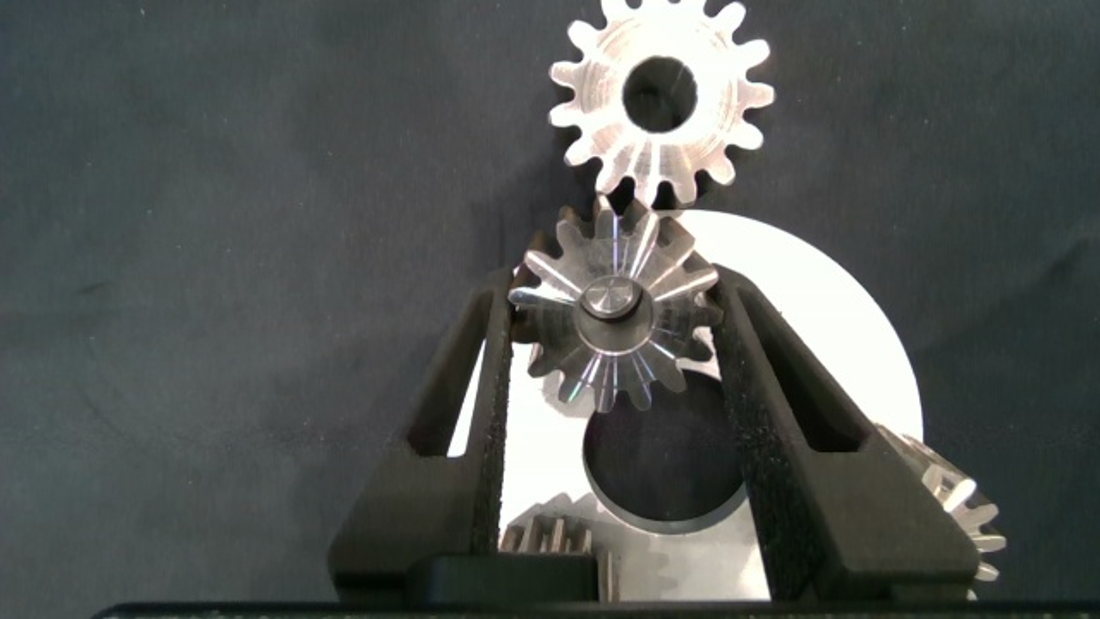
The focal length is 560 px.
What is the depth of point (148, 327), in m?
0.176
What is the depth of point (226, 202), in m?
0.167
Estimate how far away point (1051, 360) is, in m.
0.152
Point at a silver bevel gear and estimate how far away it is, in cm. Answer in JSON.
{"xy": [616, 308], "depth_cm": 10.7}
